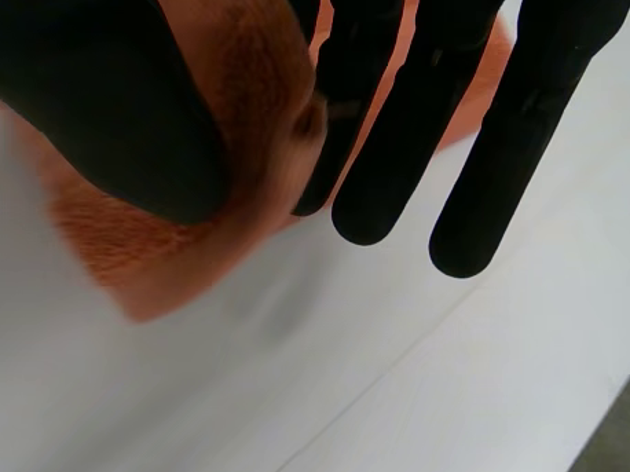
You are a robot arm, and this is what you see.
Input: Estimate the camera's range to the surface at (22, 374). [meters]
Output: 0.174 meters
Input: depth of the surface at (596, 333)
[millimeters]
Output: 351 millimeters
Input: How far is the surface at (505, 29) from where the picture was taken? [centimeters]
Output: 34.3 centimeters
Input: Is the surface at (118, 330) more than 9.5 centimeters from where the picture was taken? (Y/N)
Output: Y
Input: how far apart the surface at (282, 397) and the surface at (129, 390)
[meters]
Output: 0.064 meters
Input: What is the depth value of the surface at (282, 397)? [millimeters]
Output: 224 millimeters
